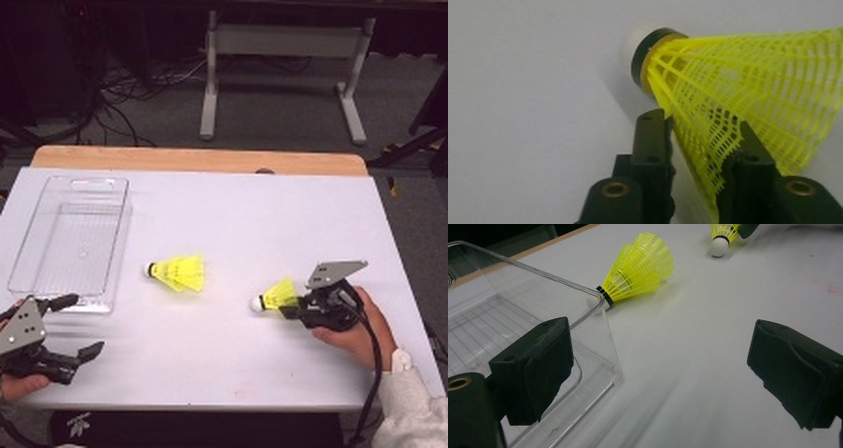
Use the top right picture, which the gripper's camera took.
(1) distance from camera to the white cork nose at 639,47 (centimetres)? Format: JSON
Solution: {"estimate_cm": 11}
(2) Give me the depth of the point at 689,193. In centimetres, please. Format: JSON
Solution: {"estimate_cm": 12}
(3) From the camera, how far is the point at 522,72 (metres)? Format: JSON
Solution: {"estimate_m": 0.16}
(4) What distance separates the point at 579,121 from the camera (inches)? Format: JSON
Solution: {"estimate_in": 6}
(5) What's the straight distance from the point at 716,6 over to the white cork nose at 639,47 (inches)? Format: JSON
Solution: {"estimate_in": 3}
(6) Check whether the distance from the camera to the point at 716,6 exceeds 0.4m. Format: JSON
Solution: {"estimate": false}
